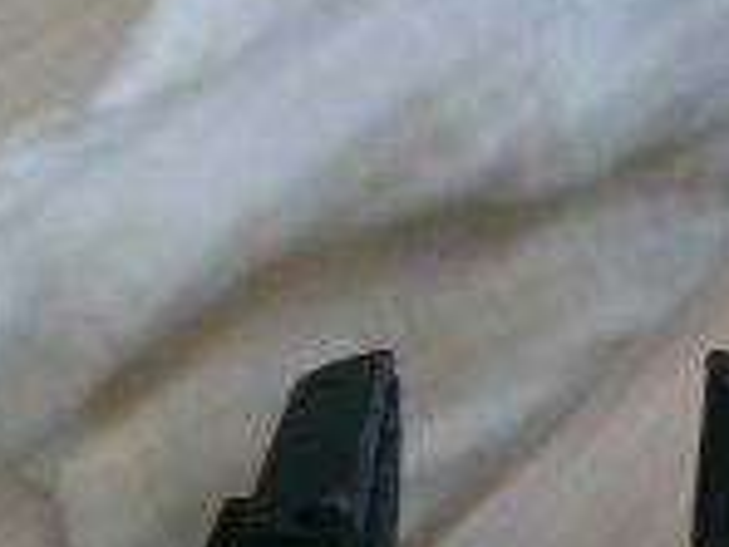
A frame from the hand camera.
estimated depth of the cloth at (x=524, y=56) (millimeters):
146
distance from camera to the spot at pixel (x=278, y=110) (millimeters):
142
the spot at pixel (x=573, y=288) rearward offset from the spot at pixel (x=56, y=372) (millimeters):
24
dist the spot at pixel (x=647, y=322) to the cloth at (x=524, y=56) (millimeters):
47
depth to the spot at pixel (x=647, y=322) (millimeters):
165
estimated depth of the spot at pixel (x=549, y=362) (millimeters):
162
